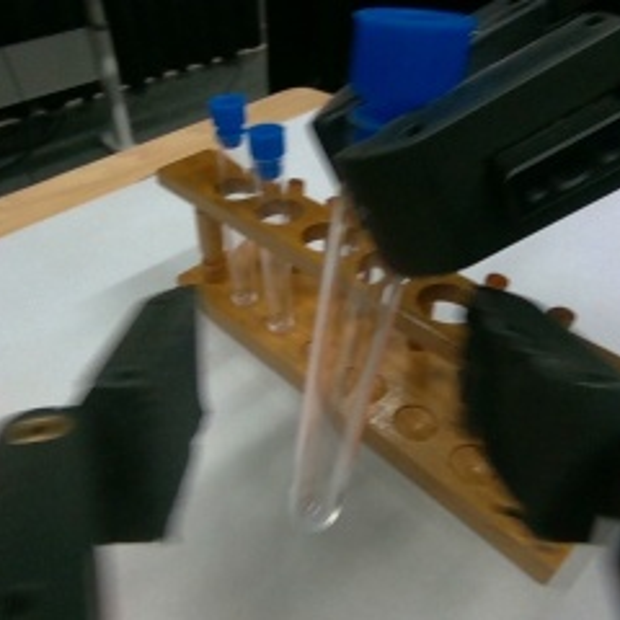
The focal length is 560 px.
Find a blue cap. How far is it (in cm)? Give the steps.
Location: (412, 42)
Endpoints: (352, 65), (466, 65)
Size in pixels = 466 - 352 = 114 px
Physical size: about 1.6 cm
Depth = focal length * physical size / size in pixels = 560 * 1.6 / 114 = 7.9 cm
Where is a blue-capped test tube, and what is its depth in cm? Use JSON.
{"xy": [226, 104], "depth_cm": 24.7}
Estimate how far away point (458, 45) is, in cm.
7.6
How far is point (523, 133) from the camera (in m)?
0.075
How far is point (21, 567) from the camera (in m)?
0.052
